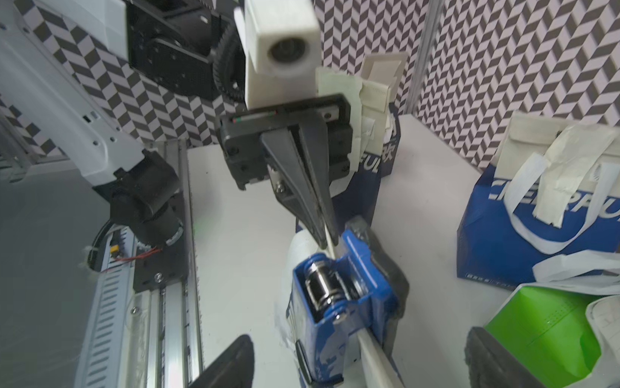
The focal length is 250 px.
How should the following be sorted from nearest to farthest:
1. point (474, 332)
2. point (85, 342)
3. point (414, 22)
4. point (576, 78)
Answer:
point (474, 332), point (85, 342), point (576, 78), point (414, 22)

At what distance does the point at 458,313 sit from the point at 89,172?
1.861ft

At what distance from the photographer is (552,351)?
0.241 metres

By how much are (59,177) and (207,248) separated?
372 millimetres

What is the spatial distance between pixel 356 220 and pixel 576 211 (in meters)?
0.384

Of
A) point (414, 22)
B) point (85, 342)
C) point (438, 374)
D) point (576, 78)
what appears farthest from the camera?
point (414, 22)

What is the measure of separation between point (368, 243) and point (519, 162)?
0.333m

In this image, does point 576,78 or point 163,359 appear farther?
point 576,78

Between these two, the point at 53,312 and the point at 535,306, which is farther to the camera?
the point at 53,312

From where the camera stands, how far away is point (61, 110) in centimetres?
33.1

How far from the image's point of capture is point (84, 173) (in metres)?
0.364

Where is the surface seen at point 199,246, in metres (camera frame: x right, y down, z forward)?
(-0.192, 0.089, 0.474)

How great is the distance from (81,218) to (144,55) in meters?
0.415

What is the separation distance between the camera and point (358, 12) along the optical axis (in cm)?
64.2

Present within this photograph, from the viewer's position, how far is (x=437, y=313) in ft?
1.279

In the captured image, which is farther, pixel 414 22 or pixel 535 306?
pixel 414 22

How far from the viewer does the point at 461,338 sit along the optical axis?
1.192ft

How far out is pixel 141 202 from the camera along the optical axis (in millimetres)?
393

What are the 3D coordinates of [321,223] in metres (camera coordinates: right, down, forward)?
(0.009, 0.018, 0.160)

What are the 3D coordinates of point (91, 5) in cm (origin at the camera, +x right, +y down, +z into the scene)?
(-17.6, -14.4, 23.4)

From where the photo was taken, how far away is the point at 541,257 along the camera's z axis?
341 mm

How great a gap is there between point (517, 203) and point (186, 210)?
0.569 metres

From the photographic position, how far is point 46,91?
1.049ft
